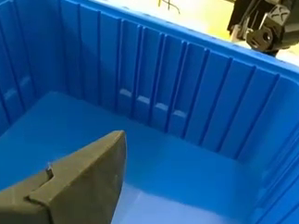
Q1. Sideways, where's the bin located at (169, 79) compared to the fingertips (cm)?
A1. Left: 4.1 centimetres.

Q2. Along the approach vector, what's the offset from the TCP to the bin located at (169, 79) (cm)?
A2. 32.8 centimetres.

